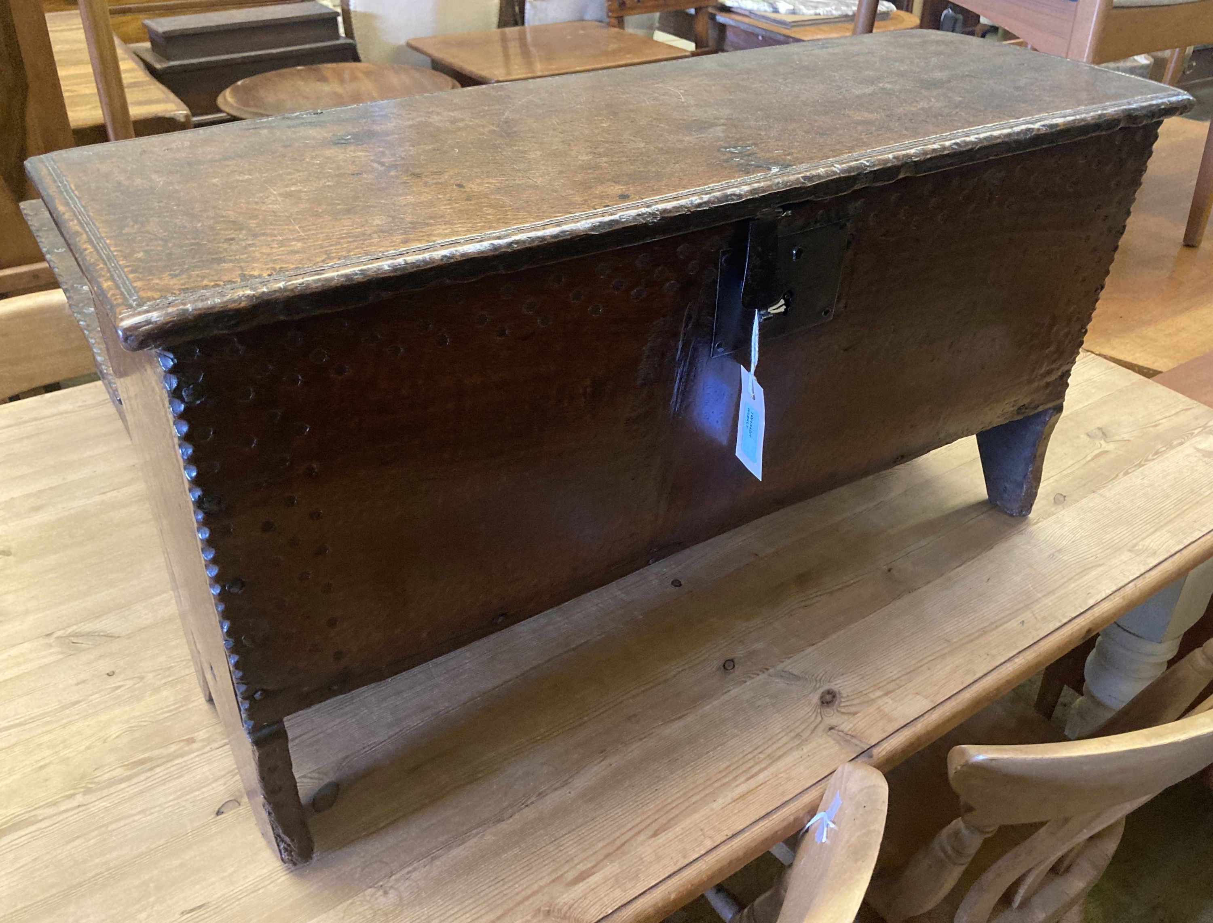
Give me a length estimate for the iron lock plate. Report lengths in inches.
5.4 in
Longest side of the coffer lid — how long? Report lengths in inches.
34.6 in
How far back from the lens is the wooden table in background near x=540, y=51? Report lengths in inches.
110.5 in
Depth to the iron lock plate, please. Report lengths in inches.
40.0 in
What's the real length of the paper auction tag, longest dimension? Report lengths in inches.
3.6 in
